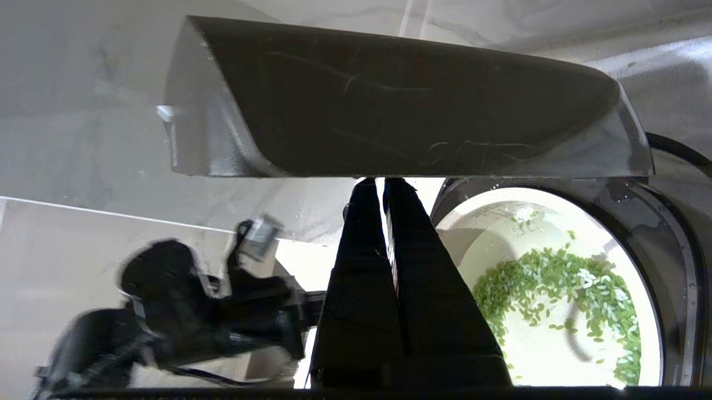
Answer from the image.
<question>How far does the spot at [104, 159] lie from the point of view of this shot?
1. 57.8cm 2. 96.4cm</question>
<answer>1. 57.8cm</answer>
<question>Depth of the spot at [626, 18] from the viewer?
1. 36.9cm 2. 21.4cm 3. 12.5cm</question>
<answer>1. 36.9cm</answer>
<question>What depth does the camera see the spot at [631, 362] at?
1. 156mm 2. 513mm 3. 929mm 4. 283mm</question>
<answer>4. 283mm</answer>
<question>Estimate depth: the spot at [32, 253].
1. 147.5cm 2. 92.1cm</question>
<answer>2. 92.1cm</answer>
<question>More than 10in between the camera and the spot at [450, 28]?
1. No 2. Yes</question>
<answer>2. Yes</answer>
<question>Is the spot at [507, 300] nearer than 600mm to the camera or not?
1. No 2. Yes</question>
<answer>2. Yes</answer>
